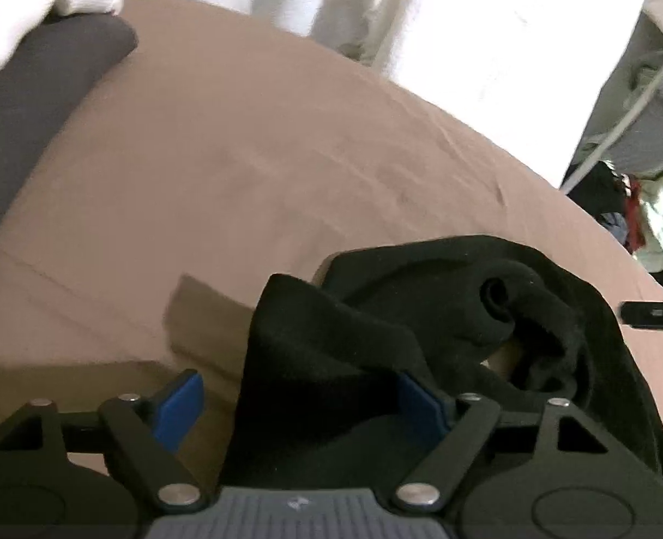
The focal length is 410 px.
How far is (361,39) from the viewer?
61.7 centimetres

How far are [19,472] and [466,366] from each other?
0.217m

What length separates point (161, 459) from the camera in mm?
70

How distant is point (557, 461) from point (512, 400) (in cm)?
16.7

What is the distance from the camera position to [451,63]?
62.1cm

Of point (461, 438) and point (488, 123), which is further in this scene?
point (488, 123)

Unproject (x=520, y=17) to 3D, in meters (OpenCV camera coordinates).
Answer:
(0.340, -0.449, 0.567)

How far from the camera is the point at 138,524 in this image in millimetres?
49

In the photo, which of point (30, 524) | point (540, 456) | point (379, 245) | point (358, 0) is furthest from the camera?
point (358, 0)

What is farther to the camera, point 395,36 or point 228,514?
point 395,36

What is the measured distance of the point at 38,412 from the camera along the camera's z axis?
0.261ft

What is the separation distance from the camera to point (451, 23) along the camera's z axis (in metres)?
0.582

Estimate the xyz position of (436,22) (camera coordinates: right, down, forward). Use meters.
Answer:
(0.182, -0.414, 0.582)

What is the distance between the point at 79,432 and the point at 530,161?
2.650ft

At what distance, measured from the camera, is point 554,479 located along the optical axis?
0.061m

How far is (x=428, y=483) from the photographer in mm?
65

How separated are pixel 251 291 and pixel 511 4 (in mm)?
691

